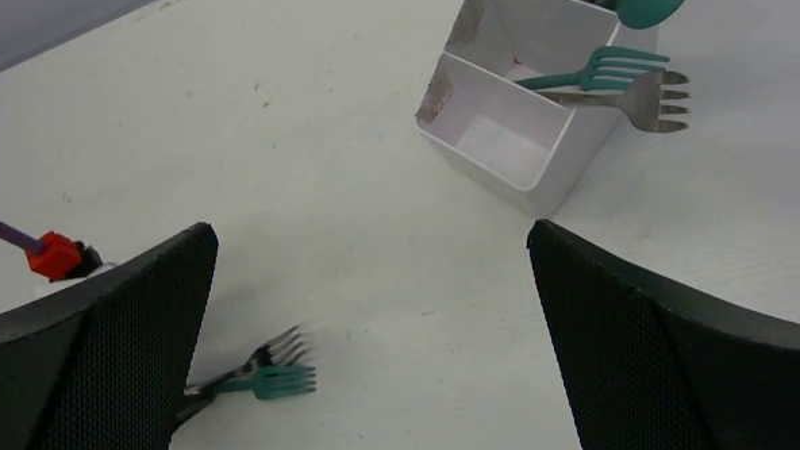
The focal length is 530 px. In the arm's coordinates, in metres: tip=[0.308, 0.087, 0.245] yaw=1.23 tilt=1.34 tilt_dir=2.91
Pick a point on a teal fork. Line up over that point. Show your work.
Teal fork: at (597, 72)
Where the gripper would land: (532, 324)
Offset right in the image ≈ 0.067 m
Offset up in the image ≈ 0.103 m
Image right, in the arm's axes = (cos(yaw), sin(yaw)) = (cos(1.23), sin(1.23)) = (0.334, 0.942)
Image up, in the arm's axes = (-sin(yaw), cos(yaw)) = (-0.942, 0.334)
Move = offset right × image right + offset up × image up = 0.067 × (0.334, 0.942) + 0.103 × (-0.942, 0.334) = (-0.075, 0.098) m
Goal = tip + move = (0.308, 0.087) + (-0.075, 0.098) = (0.233, 0.185) m
Length of the move = √((-0.075)² + 0.098²) = 0.123 m
Already lined up (within 0.02 m)? 0.123 ≥ 0.02, so no
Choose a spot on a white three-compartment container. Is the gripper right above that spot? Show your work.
White three-compartment container: at (476, 41)
Where the gripper would land: (532, 324)
Offset right in the image ≈ -0.002 m
Offset up in the image ≈ 0.174 m
Image right, in the arm's axes = (cos(yaw), sin(yaw)) = (cos(1.23), sin(1.23)) = (0.334, 0.942)
Image up, in the arm's axes = (-sin(yaw), cos(yaw)) = (-0.942, 0.334)
Move = offset right × image right + offset up × image up = -0.002 × (0.334, 0.942) + 0.174 × (-0.942, 0.334) = (-0.165, 0.056) m
Goal = tip + move = (0.308, 0.087) + (-0.165, 0.056) = (0.143, 0.143) m
Length of the move = √((-0.165)² + 0.056²) = 0.174 m
Lined up (within 0.02 m)? 0.174 ≥ 0.02, so no
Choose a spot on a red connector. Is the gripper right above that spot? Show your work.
Red connector: at (57, 254)
Where the gripper would land: (532, 324)
Offset right in the image ≈ -0.206 m
Offset up in the image ≈ 0.024 m
Image right, in the arm's axes = (cos(yaw), sin(yaw)) = (cos(1.23), sin(1.23)) = (0.334, 0.942)
Image up, in the arm's axes = (-sin(yaw), cos(yaw)) = (-0.942, 0.334)
Move = offset right × image right + offset up × image up = -0.206 × (0.334, 0.942) + 0.024 × (-0.942, 0.334) = (-0.091, -0.186) m
Goal = tip + move = (0.308, 0.087) + (-0.091, -0.186) = (0.217, -0.099) m
Length of the move = √((-0.091)² + (-0.186)²) = 0.207 m
Lined up (within 0.02 m)? 0.207 ≥ 0.02, so no
